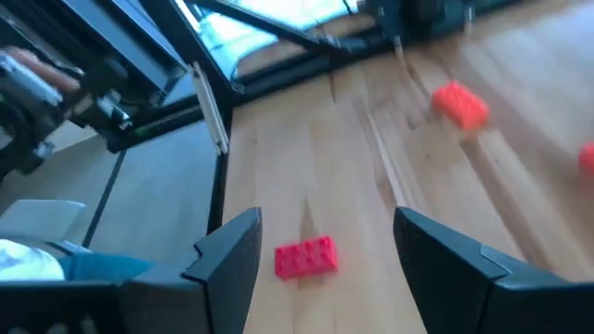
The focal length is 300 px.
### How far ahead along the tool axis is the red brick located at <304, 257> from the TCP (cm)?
16

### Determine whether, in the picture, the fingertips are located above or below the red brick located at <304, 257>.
above

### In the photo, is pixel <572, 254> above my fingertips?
no

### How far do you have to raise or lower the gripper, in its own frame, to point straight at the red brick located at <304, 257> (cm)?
down 14

